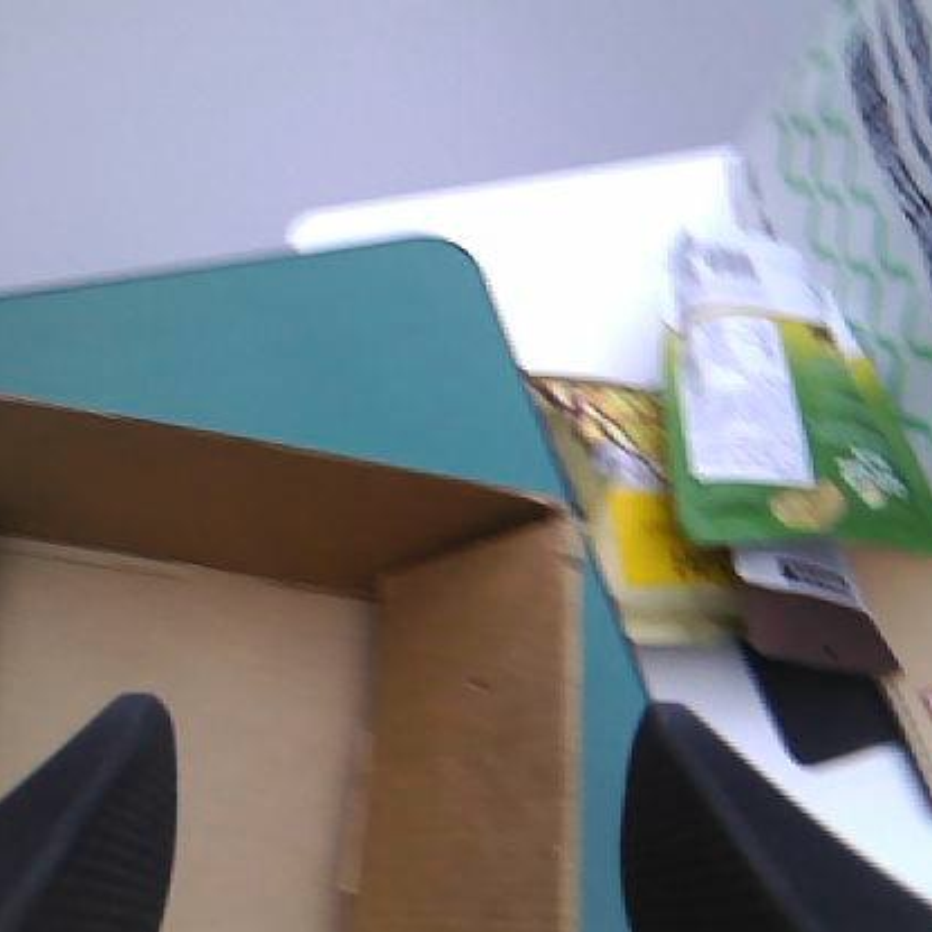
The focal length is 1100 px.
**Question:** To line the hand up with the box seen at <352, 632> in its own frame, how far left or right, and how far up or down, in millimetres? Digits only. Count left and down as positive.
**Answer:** +16, +144

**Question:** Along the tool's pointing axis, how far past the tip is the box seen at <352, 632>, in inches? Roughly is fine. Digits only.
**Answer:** 12

